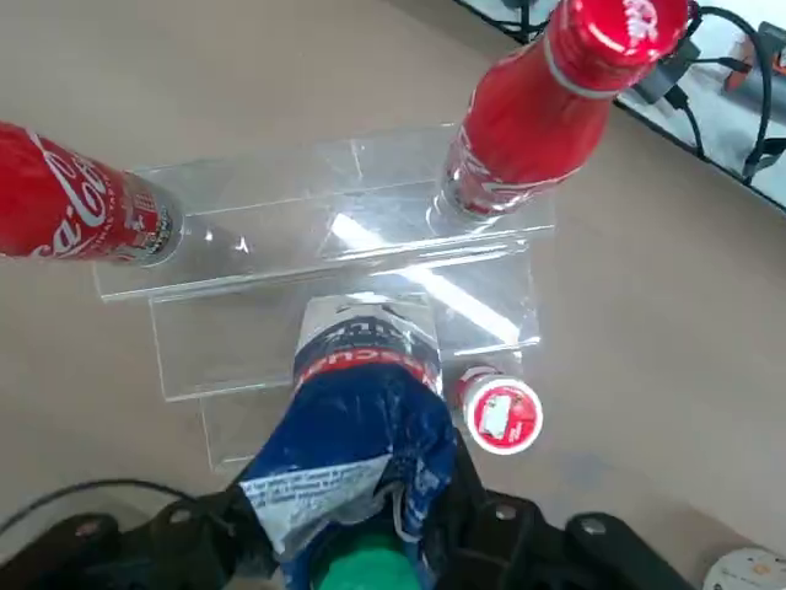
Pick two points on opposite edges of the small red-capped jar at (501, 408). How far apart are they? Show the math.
True size ≈ 5.5 cm
Opposite edges: (463, 419), (538, 398)
Size in the image = √((538 - 463)² + (419 - 398)²) = 78 px
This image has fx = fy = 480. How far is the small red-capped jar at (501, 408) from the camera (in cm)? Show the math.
Depth = focal length · true size / size in the image = 480 · 5.5 / 78 = 33.8 cm
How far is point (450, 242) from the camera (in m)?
0.299
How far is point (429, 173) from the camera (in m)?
0.293
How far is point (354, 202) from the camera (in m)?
0.292
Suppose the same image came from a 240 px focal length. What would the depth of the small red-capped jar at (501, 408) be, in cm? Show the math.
Depth = focal length · true size / size in the image = 240 · 5.5 / 78 = 16.9 cm
